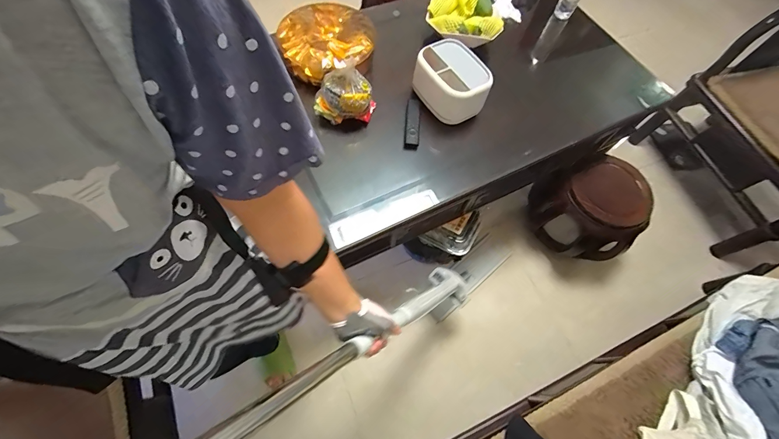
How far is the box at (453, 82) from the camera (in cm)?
91.7
